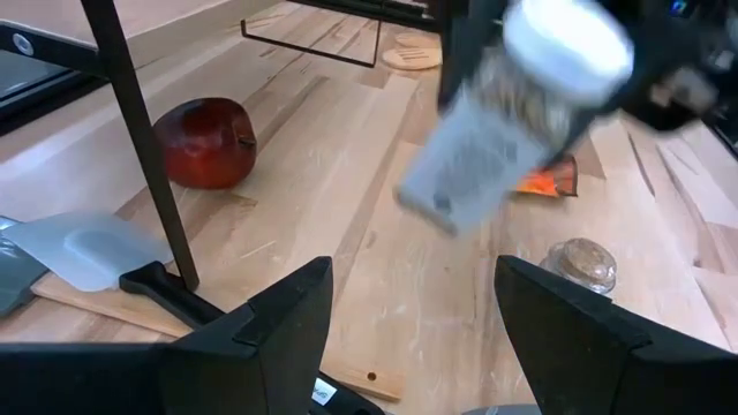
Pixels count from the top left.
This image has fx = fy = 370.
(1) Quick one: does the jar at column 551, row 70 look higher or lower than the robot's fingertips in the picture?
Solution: Higher.
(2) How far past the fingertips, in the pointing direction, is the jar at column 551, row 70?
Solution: 1.3 inches.
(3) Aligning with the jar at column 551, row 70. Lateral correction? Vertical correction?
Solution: 1.9 inches right, 2.3 inches up.
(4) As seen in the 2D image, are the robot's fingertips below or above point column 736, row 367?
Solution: Above.
